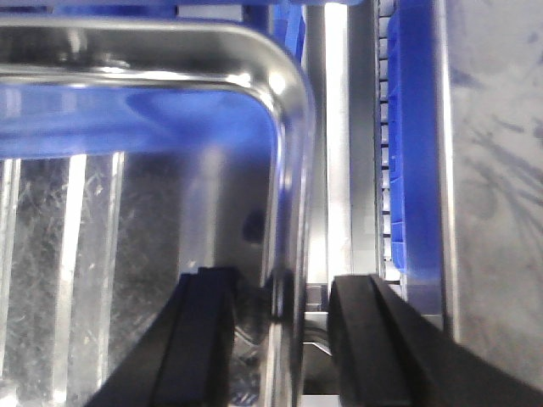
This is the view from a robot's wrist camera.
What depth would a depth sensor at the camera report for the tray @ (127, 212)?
0.143 meters
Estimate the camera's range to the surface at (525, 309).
0.106 meters
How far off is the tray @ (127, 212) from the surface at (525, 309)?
0.121 meters
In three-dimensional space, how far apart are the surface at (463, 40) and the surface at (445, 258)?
0.058 meters
